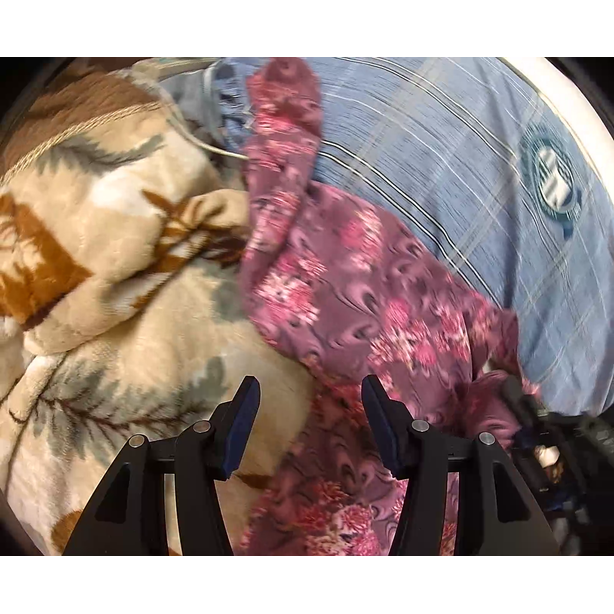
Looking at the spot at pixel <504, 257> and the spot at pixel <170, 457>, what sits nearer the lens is the spot at pixel <170, 457>.
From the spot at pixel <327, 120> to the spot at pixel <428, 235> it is 179 mm.
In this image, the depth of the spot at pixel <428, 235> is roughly 225 mm.
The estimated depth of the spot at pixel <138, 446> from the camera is 58 mm.
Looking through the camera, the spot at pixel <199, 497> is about 44 mm away.
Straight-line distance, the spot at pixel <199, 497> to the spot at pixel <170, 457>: 25 mm.
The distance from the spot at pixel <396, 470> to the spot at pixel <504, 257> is 289 mm.
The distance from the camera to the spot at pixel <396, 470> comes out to 62 mm.
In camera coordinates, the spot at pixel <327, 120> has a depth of 205 mm.
